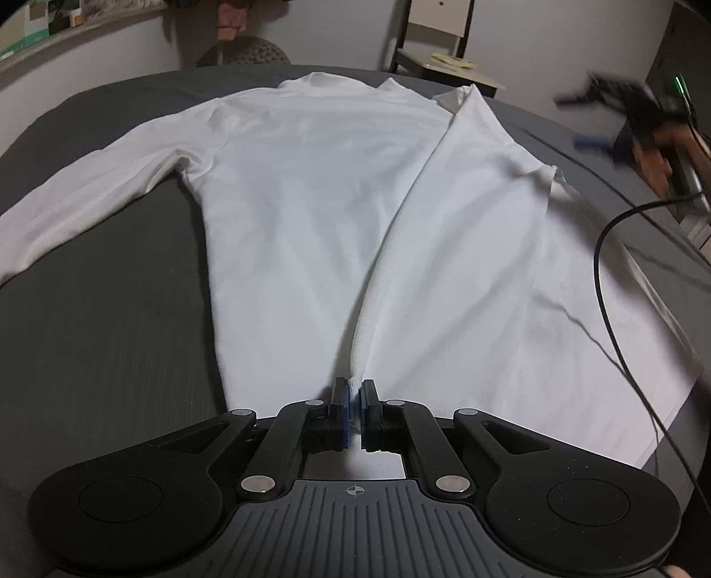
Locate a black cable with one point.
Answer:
[597, 287]

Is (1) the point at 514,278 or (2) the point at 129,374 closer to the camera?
(2) the point at 129,374

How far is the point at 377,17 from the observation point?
3.748 feet

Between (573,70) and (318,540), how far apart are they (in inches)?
96.66

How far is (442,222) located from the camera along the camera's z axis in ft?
0.743

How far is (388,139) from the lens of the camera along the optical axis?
1.017ft

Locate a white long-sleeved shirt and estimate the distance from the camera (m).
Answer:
(311,187), 0.239 m

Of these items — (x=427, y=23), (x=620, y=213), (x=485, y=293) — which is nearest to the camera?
(x=485, y=293)

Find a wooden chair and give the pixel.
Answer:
(440, 16)

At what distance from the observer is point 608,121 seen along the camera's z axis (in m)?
1.679

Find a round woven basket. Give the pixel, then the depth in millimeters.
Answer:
(249, 51), 1160 millimeters

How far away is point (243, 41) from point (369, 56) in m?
0.611

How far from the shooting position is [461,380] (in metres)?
0.159

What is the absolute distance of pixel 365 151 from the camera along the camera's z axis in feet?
0.932

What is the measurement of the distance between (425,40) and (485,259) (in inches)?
64.93

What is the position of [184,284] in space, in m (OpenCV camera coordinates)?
(-0.098, -0.012, 0.177)

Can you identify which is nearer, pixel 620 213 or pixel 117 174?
pixel 117 174

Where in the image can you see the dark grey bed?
(111,311)

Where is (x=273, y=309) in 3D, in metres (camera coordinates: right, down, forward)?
(-0.041, 0.002, 0.169)

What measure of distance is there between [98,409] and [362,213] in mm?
198

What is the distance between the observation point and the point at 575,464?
0.058 meters

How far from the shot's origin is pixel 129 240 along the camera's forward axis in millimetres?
187
